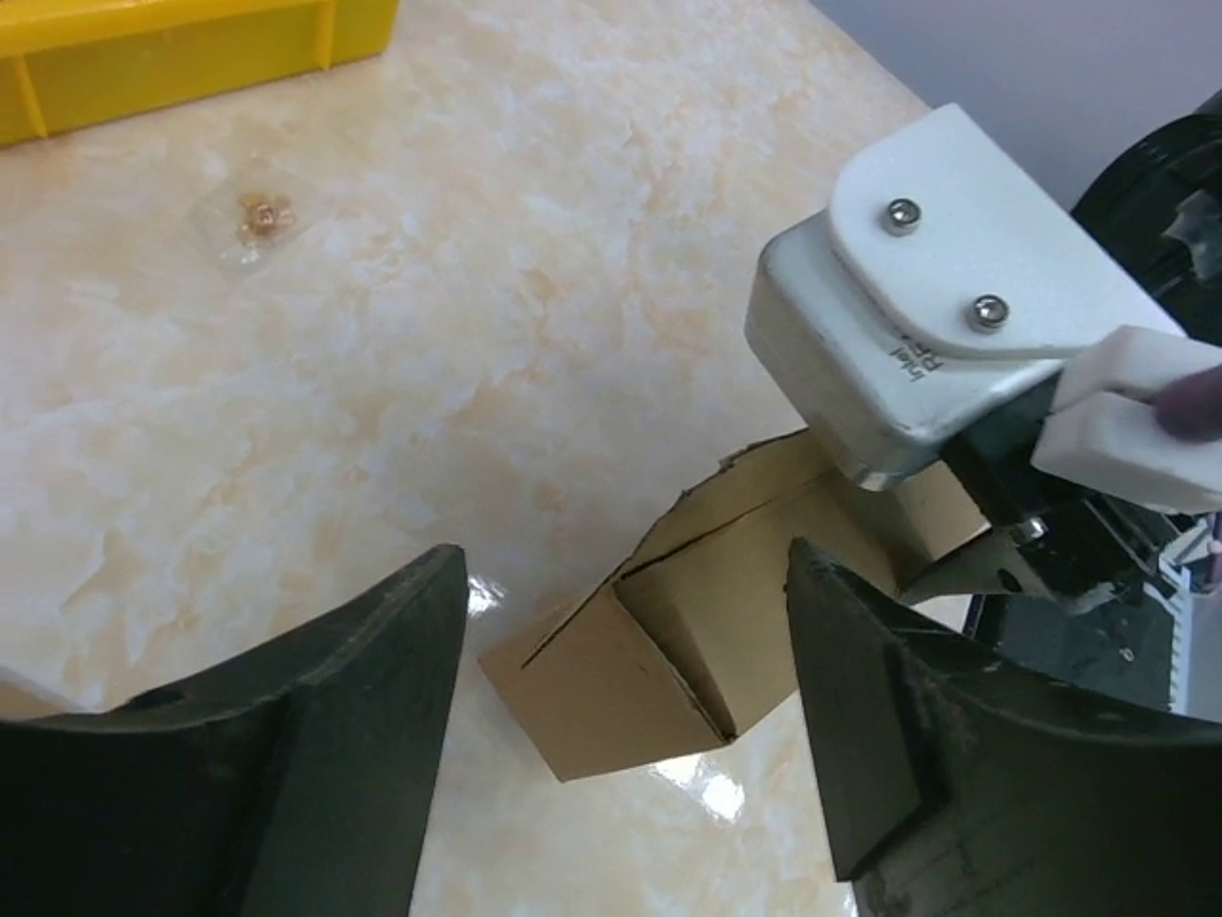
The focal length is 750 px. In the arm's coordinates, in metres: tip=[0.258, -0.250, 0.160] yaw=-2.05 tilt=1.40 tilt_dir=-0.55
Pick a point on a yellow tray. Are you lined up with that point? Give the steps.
Yellow tray: pixel (83, 62)
Spot straight below the gripper: (473, 698)
Error right in the image ≈ -0.176 m
Error up in the image ≈ 0.202 m
Image right, in the arm's axes = (cos(yaw), sin(yaw)) = (cos(-2.05), sin(-2.05)) = (-0.461, -0.887)
Image up, in the arm's axes = (-sin(yaw), cos(yaw)) = (0.887, -0.461)
Move = error right × image right + error up × image up = -0.176 × (-0.461, -0.887) + 0.202 × (0.887, -0.461) = (0.260, 0.063) m
Goal = tip + move = (0.258, -0.250) + (0.260, 0.063) = (0.518, -0.187) m
Length of the move = √(0.260² + 0.063²) = 0.268 m
Lined up (within 0.02 m)? 0.268 ≥ 0.02, so no
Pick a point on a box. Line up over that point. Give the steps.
Box: pixel (673, 660)
Spot straight below the gripper: (473, 698)
Error right in the image ≈ 0.027 m
Error up in the image ≈ -0.010 m (measured in the arm's xy plane; from this camera angle, the point appears above the landing spot)
Image right, in the arm's axes = (cos(yaw), sin(yaw)) = (cos(-2.05), sin(-2.05)) = (-0.461, -0.887)
Image up, in the arm's axes = (-sin(yaw), cos(yaw)) = (0.887, -0.461)
Move = error right × image right + error up × image up = 0.027 × (-0.461, -0.887) + (-0.010) × (0.887, -0.461) = (-0.021, -0.019) m
Goal = tip + move = (0.258, -0.250) + (-0.021, -0.019) = (0.237, -0.269) m
Length of the move = √((-0.021)² + (-0.019)²) = 0.028 m
Already lined up (within 0.02 m)? 0.028 ≥ 0.02, so no
